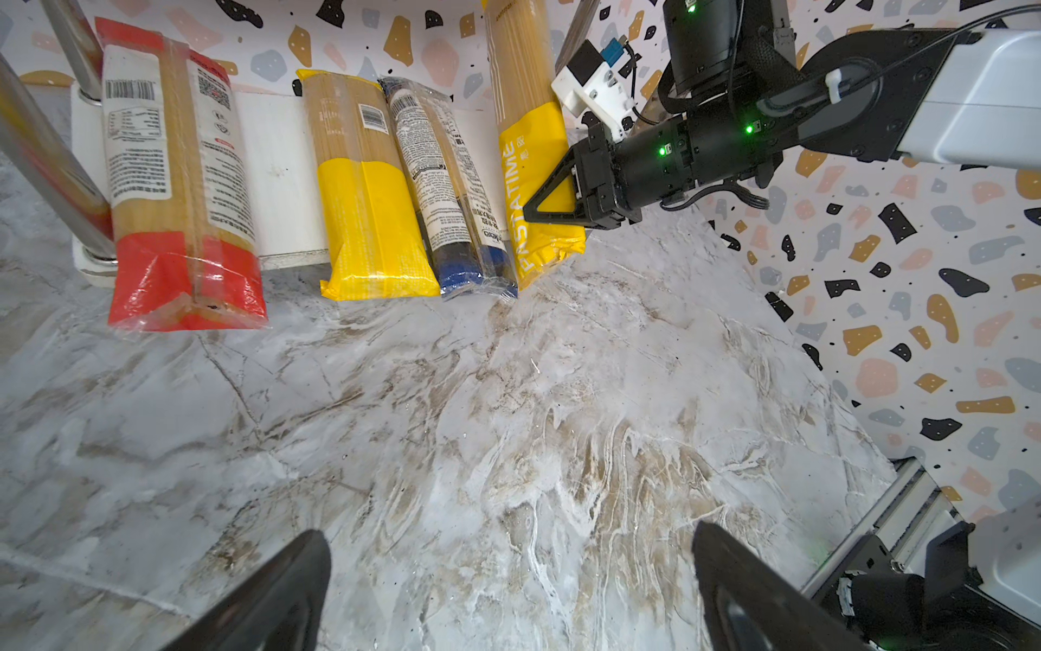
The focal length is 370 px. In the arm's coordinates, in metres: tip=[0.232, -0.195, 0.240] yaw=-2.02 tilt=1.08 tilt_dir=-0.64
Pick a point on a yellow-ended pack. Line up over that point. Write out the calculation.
Yellow-ended pack: at (381, 265)
Spot straight below the gripper: (407, 587)
Gap right in the image ~ -0.060 m
Gap up in the image ~ 0.200 m
Image right, in the arm's axes = (cos(yaw), sin(yaw)) = (cos(-2.02), sin(-2.02)) = (-0.434, -0.901)
Image up, in the arm's axes = (-sin(yaw), cos(yaw)) = (0.901, -0.434)
Move = gap right * image right + gap up * image up = -0.060 * (-0.434, -0.901) + 0.200 * (0.901, -0.434) = (0.206, -0.033) m
New position = tip + move = (0.232, -0.195) + (0.206, -0.033) = (0.438, -0.228) m
Distance to move = sqrt(0.206**2 + (-0.033)**2) = 0.209 m
Already lined up (within 0.02 m)? 0.209 >= 0.02, so no
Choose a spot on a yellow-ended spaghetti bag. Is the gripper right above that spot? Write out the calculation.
Yellow-ended spaghetti bag: at (533, 136)
Spot straight below the gripper: (407, 587)
Gap right in the image ~ 0.054 m
Gap up in the image ~ 0.349 m
Image right, in the arm's axes = (cos(yaw), sin(yaw)) = (cos(-2.02), sin(-2.02)) = (-0.434, -0.901)
Image up, in the arm's axes = (-sin(yaw), cos(yaw)) = (0.901, -0.434)
Move = gap right * image right + gap up * image up = 0.054 * (-0.434, -0.901) + 0.349 * (0.901, -0.434) = (0.291, -0.200) m
New position = tip + move = (0.232, -0.195) + (0.291, -0.200) = (0.523, -0.395) m
Distance to move = sqrt(0.291**2 + (-0.200)**2) = 0.353 m
Lined up (within 0.02 m)? 0.353 >= 0.02, so no
